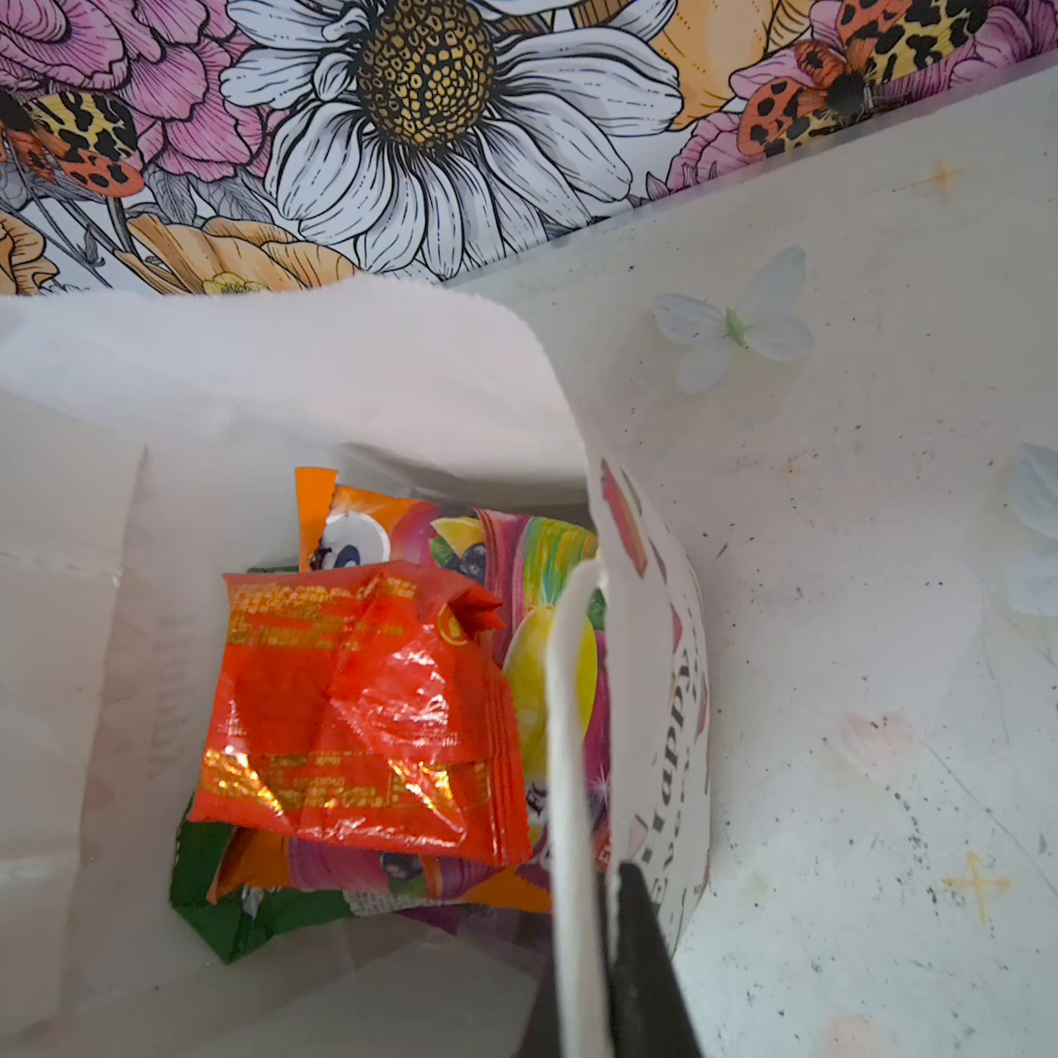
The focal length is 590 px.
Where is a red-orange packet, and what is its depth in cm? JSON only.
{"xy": [361, 740], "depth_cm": 16.0}
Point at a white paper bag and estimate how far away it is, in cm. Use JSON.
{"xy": [97, 435], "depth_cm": 18.5}
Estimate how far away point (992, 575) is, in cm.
29.2
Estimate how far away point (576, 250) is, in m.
0.466
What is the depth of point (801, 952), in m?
0.277
